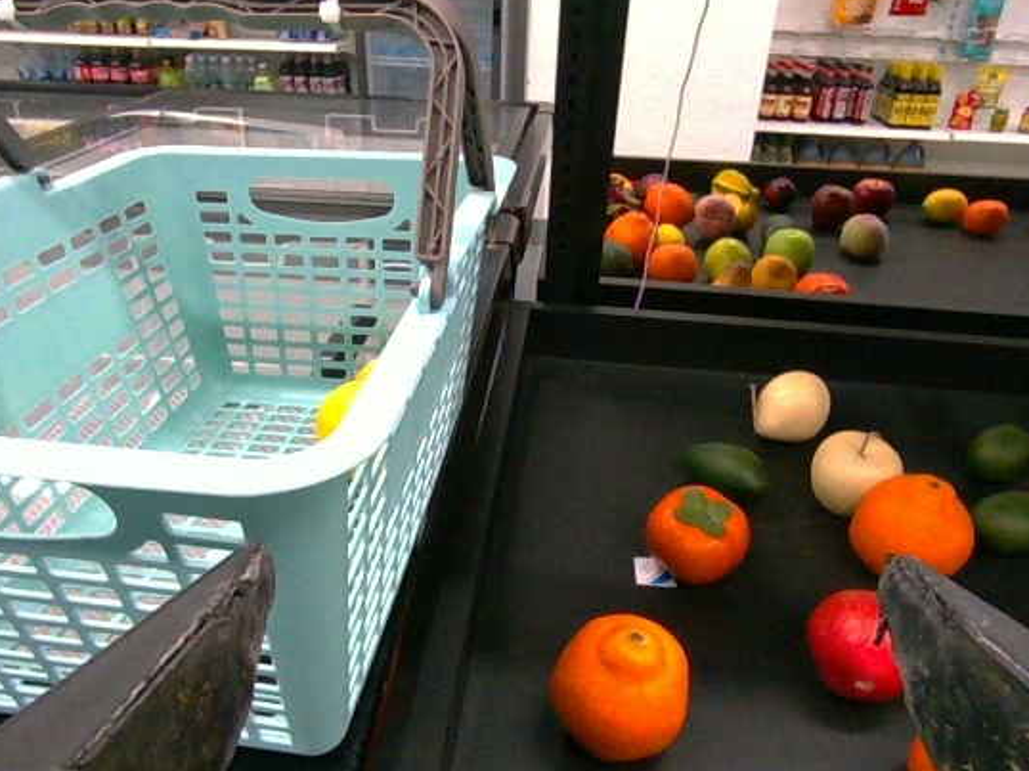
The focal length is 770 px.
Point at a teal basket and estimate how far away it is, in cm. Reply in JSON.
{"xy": [186, 330], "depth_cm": 57.3}
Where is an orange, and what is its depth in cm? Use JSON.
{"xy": [622, 682], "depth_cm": 48.2}
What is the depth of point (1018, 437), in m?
0.801
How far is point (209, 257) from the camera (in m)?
0.564
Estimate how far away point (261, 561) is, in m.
0.097
